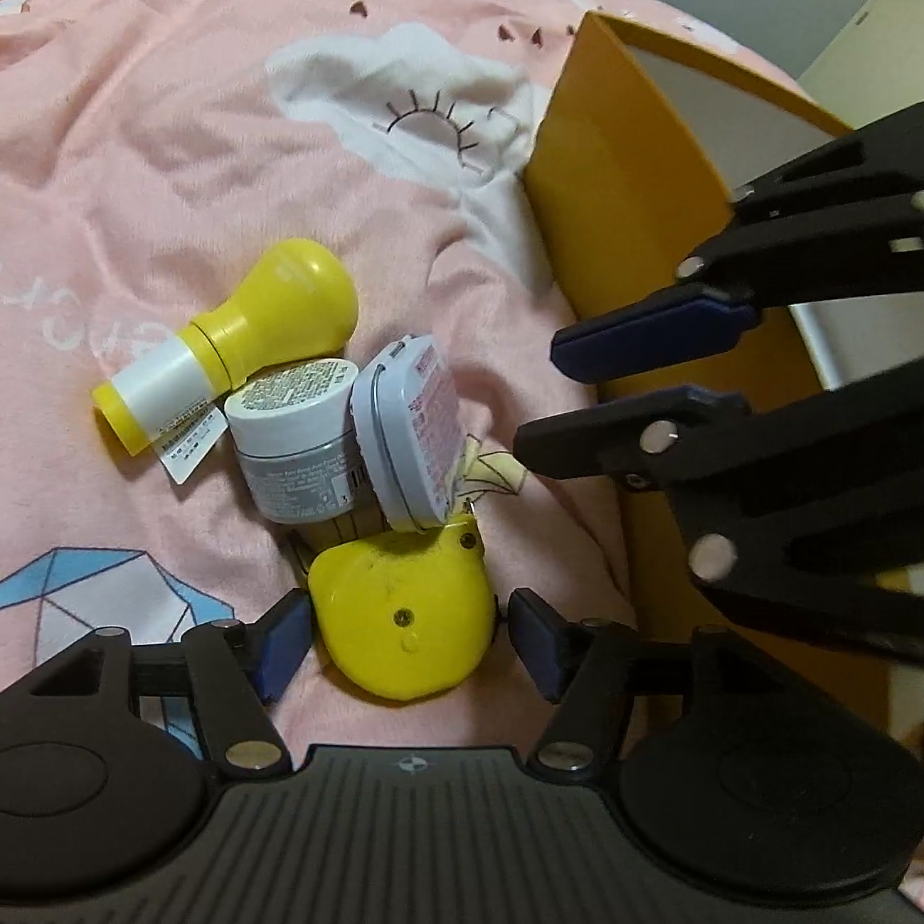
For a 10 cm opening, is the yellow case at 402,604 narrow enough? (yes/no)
Yes
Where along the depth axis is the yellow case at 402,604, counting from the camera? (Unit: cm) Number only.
14.2
